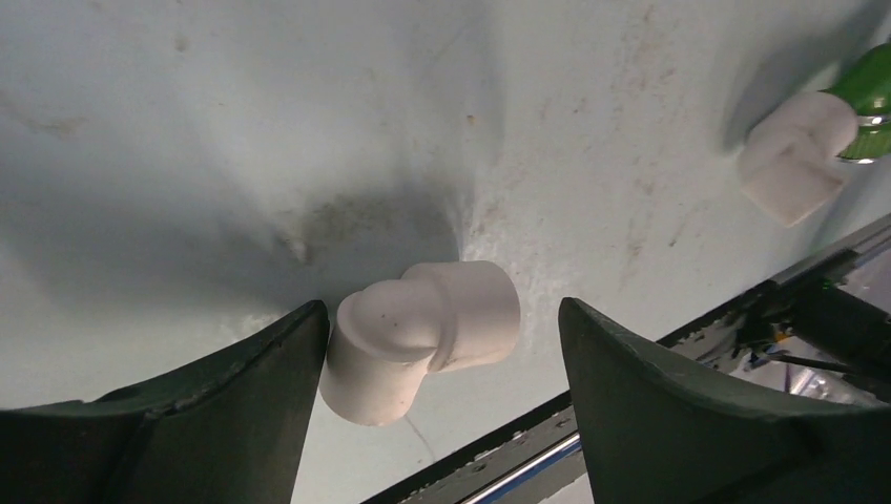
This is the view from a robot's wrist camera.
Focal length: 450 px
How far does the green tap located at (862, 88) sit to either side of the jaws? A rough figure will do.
right 22 centimetres
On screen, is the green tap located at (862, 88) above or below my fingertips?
above
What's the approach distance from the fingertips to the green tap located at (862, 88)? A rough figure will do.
around 14 centimetres
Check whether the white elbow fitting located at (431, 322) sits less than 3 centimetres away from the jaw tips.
yes
